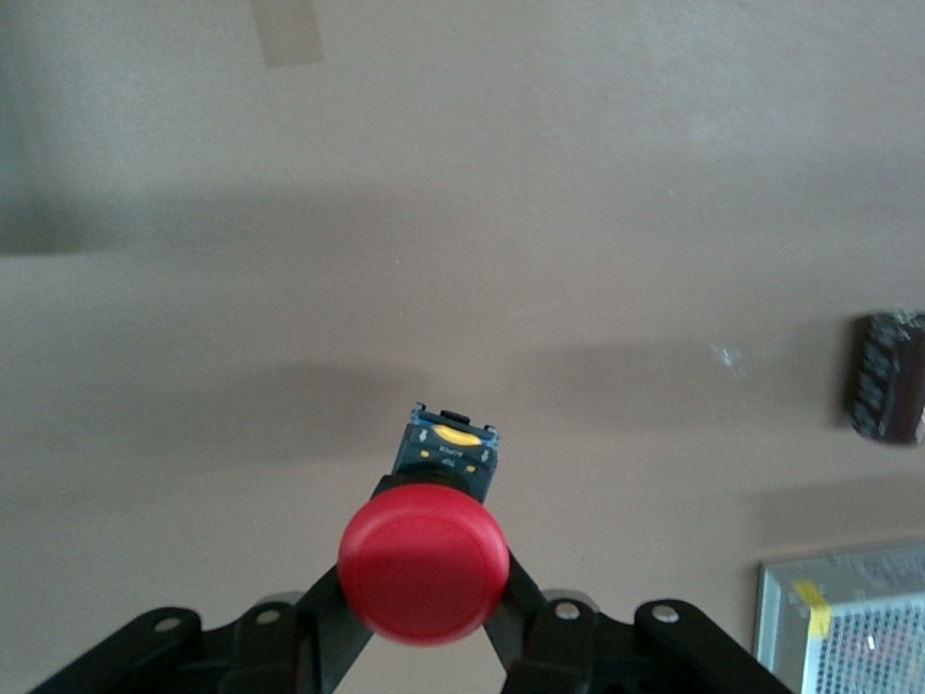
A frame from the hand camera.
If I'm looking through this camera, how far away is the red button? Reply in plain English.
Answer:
Close to 127 mm.
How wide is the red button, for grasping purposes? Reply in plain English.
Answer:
Best guess: 39 mm.
